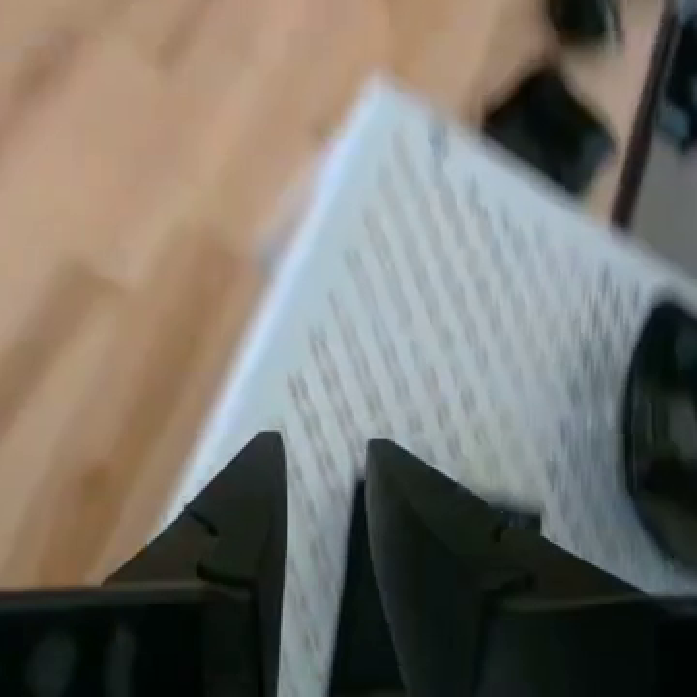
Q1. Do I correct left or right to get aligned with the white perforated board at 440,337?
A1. Right, I think.

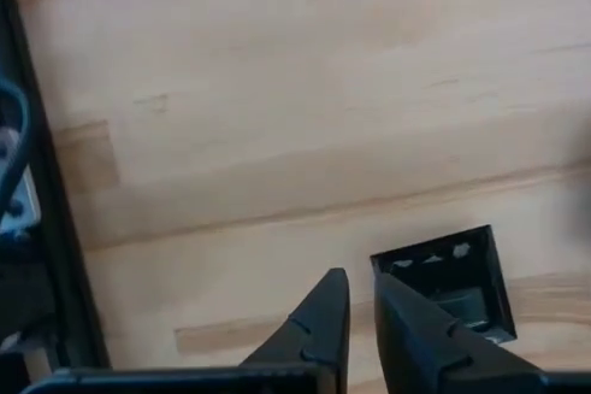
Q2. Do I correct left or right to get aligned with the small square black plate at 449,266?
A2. Right, I think.

